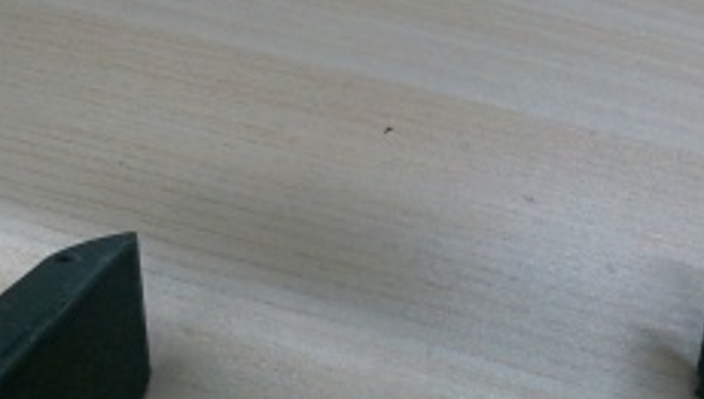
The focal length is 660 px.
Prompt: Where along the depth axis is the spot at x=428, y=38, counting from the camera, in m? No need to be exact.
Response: 0.14 meters

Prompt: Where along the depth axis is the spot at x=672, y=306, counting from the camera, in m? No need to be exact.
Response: 0.11 meters

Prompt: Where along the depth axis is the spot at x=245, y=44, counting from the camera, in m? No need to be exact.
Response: 0.14 meters

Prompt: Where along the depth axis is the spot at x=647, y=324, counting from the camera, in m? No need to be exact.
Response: 0.10 meters

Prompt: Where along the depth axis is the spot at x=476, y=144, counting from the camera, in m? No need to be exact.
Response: 0.12 meters

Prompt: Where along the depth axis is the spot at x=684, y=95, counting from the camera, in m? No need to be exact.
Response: 0.13 meters

